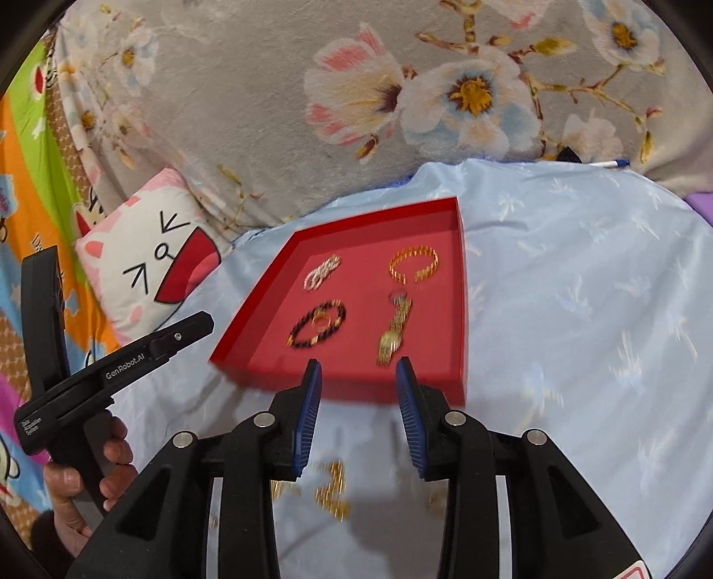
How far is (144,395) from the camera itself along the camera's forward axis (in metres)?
0.33

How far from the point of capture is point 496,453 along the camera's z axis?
6.5cm

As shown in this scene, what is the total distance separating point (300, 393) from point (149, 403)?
393 millimetres

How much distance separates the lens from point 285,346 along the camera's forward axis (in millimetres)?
300

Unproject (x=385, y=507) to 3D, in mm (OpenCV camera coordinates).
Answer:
(18, 137, 144)

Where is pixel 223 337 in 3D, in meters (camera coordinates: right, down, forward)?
(-0.146, 0.041, 0.273)

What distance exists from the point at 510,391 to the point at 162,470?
0.20m

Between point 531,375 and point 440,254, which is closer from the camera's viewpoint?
point 531,375

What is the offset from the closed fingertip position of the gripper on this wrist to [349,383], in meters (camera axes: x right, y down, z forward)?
(-0.007, 0.022, 0.057)

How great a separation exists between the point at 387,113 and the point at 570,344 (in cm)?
39.5

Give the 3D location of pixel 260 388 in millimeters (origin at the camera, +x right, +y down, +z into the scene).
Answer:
(-99, 90, 258)

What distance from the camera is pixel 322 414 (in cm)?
21.8

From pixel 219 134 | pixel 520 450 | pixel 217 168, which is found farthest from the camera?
pixel 217 168

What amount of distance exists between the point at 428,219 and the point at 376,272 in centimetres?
9.7

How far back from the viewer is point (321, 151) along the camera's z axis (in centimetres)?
43.5

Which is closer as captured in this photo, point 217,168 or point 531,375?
point 531,375

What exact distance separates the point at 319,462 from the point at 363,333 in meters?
0.13

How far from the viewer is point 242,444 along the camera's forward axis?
0.210ft

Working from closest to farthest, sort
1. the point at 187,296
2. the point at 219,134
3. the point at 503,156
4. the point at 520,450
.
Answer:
1. the point at 520,450
2. the point at 503,156
3. the point at 219,134
4. the point at 187,296

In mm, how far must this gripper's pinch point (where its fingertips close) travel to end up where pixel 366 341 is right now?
133

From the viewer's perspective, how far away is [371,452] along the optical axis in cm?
17.9

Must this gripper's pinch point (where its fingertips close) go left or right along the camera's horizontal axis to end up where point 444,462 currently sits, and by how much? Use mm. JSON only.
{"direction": "right", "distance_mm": 22}

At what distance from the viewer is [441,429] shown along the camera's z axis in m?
0.07

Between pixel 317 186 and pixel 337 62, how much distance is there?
251mm

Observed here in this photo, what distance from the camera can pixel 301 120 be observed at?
1.263 feet

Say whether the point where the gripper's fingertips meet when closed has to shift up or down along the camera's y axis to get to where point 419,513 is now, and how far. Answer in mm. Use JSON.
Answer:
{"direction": "down", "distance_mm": 100}

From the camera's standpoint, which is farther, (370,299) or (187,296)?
(187,296)
